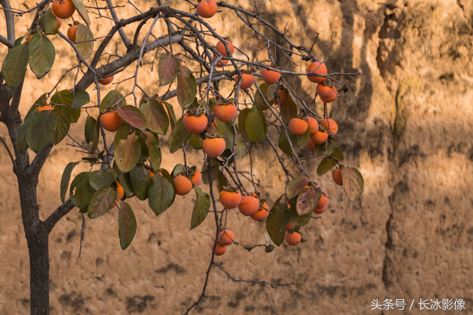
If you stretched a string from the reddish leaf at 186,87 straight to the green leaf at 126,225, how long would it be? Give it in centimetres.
Approx. 35 centimetres

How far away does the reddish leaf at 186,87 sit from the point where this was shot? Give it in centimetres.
Approx. 129 centimetres

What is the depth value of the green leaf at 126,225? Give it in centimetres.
Approx. 123 centimetres

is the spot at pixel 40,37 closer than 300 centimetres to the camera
Yep

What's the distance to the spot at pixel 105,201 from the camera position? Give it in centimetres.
Approx. 119 centimetres

